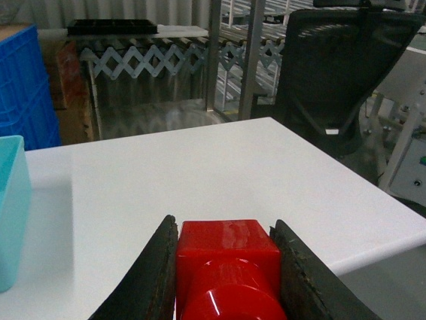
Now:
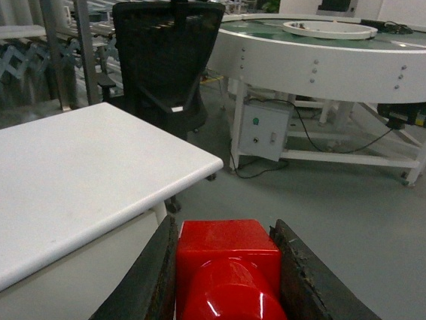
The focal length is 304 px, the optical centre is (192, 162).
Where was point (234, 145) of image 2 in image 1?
[384, 182]
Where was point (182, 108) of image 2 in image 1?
[338, 131]
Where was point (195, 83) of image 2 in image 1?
[357, 105]
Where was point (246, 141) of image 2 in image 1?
[403, 182]
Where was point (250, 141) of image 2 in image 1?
[409, 182]
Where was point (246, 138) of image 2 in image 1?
[404, 177]
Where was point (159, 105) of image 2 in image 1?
[311, 123]
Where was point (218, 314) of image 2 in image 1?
moved
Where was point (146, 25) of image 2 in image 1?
[322, 36]
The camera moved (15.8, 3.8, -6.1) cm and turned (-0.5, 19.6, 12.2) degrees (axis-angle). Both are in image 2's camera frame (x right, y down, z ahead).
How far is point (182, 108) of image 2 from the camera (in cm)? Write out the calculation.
In image 1: (338, 131)
Lens distortion: small
With the camera's turn undone = (338, 131) rotated by (0.5, -19.6, -12.2) degrees = (216, 114)
Parallax in x = 216 − 182 = 34 px
Pixels from centre = 216 − 192 = 24 px
Depth = (focal length × move right − pixels from centre × move ahead) ÷ parallax = (304 × 15.8 − 24 × (-6.1)) ÷ 34 = (4803.2 − (-146.4)) ÷ 34 = 4949.6 ÷ 34 = 145.6 cm
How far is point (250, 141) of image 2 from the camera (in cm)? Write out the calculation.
In image 1: (409, 182)
Lens distortion: small
With the camera's turn undone = (409, 182) rotated by (0.5, -19.6, -12.2) degrees = (279, 147)
Parallax in x = 279 − 250 = 29 px
Pixels from centre = 279 − 192 = 87 px
Depth = (focal length × move right − pixels from centre × move ahead) ÷ parallax = (304 × 15.8 − 87 × (-6.1)) ÷ 29 = (4803.2 − (-530.7)) ÷ 29 = 5333.9 ÷ 29 = 183.9 cm
